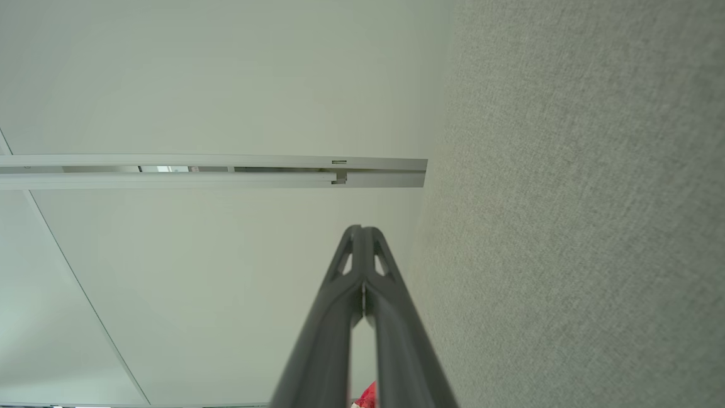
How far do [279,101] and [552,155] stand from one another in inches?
19.18

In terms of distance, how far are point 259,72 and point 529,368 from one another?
554 millimetres

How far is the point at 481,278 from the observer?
0.266 meters

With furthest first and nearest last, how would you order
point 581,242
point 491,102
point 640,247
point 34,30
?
1. point 34,30
2. point 491,102
3. point 581,242
4. point 640,247

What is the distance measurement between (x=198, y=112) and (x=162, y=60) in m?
0.098

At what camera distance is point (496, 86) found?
0.250 metres

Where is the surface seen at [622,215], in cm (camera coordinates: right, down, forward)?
(11.6, 0.5, 14.0)

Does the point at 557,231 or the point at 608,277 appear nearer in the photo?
the point at 608,277

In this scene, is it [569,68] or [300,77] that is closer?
[569,68]

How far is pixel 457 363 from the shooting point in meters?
0.309

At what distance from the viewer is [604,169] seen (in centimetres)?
14.9

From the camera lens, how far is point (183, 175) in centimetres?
62.2

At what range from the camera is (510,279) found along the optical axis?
22.4 centimetres

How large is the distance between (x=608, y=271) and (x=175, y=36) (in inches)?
24.91

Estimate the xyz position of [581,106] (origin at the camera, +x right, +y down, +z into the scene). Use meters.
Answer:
(0.114, -0.051, 0.163)

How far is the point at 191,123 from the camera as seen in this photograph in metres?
0.566

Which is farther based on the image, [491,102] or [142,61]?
[142,61]

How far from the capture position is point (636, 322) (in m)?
0.132

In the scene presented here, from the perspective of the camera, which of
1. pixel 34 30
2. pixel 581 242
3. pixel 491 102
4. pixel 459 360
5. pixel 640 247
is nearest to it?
pixel 640 247

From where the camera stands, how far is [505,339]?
22.9 centimetres

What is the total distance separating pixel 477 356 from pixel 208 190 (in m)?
0.584

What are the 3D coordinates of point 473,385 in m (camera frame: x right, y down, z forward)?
(0.100, 0.163, 0.277)

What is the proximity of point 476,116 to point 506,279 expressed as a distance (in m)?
0.144
